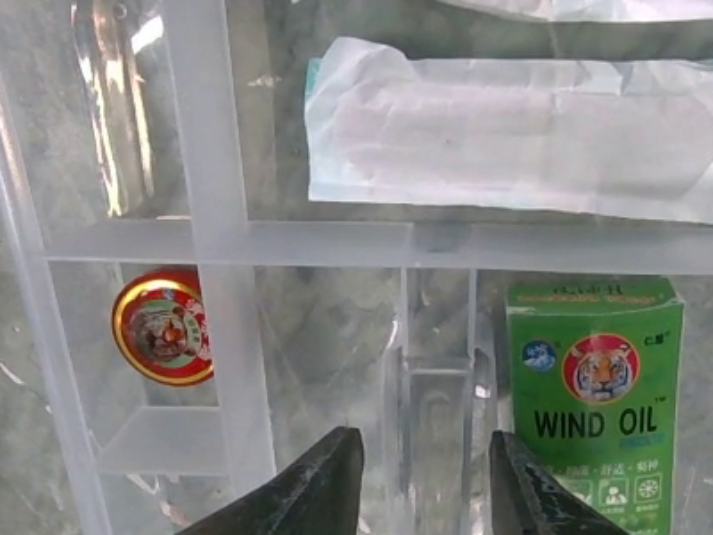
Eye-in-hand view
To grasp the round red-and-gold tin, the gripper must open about 0.021 m.
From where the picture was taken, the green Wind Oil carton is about 0.135 m away.
